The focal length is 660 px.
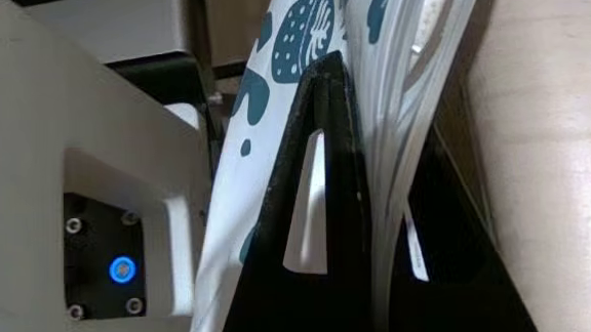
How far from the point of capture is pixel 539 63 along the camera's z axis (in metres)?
0.280

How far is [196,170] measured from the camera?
397mm

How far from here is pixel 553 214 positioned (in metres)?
0.270

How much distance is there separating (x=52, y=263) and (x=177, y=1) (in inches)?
10.05

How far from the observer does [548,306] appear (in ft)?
0.879

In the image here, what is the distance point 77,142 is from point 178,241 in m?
0.132

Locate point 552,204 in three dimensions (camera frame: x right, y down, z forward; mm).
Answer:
(104, 15, 270)

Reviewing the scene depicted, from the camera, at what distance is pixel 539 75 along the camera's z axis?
0.279 meters

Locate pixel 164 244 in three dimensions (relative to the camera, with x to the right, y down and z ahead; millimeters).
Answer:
(-72, 42, 367)

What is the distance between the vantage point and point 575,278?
0.263 meters

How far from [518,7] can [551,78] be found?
36mm

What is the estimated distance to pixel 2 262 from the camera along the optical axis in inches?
7.24

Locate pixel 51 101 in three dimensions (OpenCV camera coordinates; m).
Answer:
(-0.083, -0.022, 0.222)

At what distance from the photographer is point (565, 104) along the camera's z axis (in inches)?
10.76

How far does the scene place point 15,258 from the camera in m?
0.190

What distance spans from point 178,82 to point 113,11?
0.217ft
